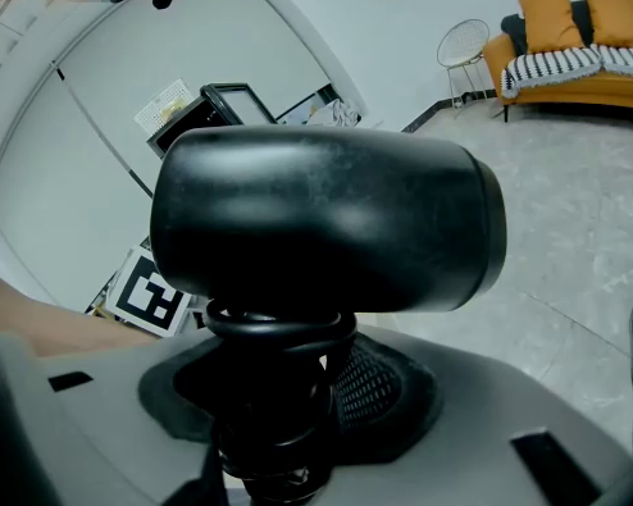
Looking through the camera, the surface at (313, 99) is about 5.2 feet away.
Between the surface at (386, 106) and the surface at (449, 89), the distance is 2.7 feet.
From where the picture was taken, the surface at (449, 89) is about 4.5 feet away.
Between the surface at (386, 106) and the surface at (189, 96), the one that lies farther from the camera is the surface at (386, 106).
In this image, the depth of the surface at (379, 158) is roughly 0.2 feet.
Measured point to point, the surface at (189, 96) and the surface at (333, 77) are 3.9 feet apart.
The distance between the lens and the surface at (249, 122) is 2.7 feet.
